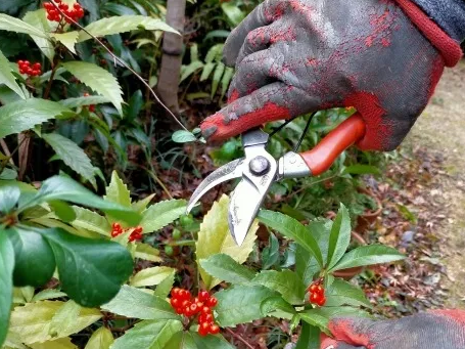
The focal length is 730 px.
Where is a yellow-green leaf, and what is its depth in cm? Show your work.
Location: (221, 238)
Edge pixels: (215, 286), (226, 195)
Apparent size = √((226 − 215)² + (286 − 195)²) = 92 px
Actual size ≈ 6.5 cm
Depth = focal length × actual size ÷ apparent size = 730 × 6.5 ÷ 92 = 51.6 cm
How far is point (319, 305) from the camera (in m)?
0.488
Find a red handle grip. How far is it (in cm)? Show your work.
Location: (334, 144)
Edge pixels: (310, 167), (363, 120)
Apparent size = √((363 − 310)² + (167 − 120)²) = 71 px
Actual size ≈ 5.2 cm
Depth = focal length × actual size ÷ apparent size = 730 × 5.2 ÷ 71 = 53.5 cm
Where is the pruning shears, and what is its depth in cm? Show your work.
Location: (273, 171)
Edge pixels: (187, 210), (363, 122)
Apparent size = √((363 − 187)² + (210 − 122)²) = 197 px
Actual size ≈ 13.9 cm
Depth = focal length × actual size ÷ apparent size = 730 × 13.9 ÷ 197 = 51.5 cm
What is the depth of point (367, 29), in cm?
50.4
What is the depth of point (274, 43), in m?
0.519
